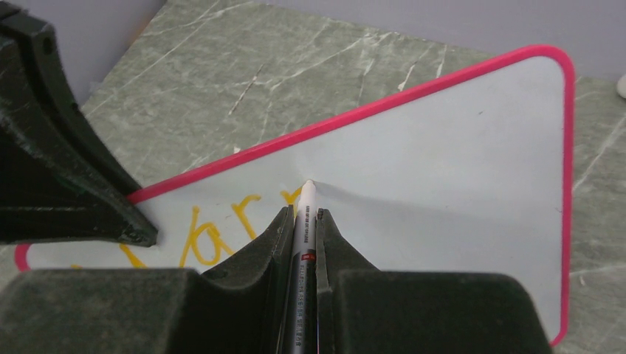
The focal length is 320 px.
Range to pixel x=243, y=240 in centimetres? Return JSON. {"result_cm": 20.4}
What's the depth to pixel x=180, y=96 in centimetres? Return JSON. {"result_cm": 52.4}
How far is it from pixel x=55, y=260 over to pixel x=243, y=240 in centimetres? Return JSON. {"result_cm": 11.7}
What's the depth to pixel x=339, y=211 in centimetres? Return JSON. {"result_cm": 19.8}
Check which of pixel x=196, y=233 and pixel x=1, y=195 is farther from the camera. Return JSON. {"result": "pixel x=196, y=233"}
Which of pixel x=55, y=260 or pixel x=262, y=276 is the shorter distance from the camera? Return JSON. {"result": "pixel x=262, y=276"}
